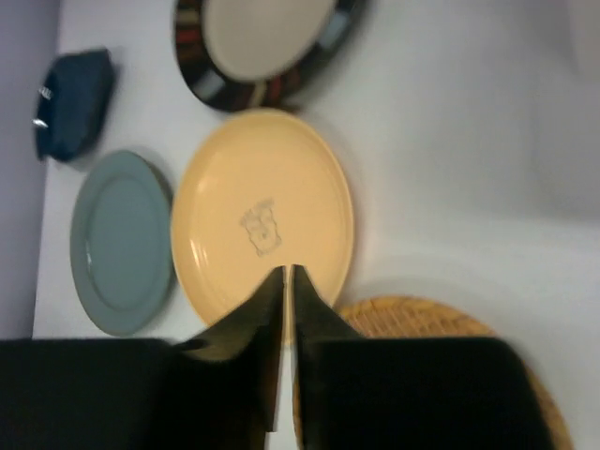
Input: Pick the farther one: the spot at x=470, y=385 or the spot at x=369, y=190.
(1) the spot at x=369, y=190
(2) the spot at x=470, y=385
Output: 1
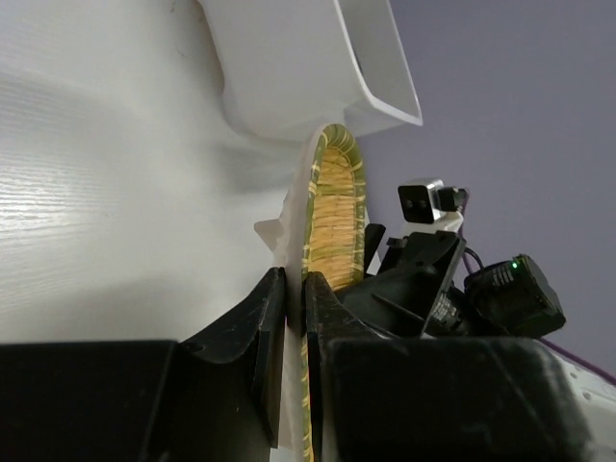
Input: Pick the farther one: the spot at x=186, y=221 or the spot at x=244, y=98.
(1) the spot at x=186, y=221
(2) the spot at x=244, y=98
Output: 2
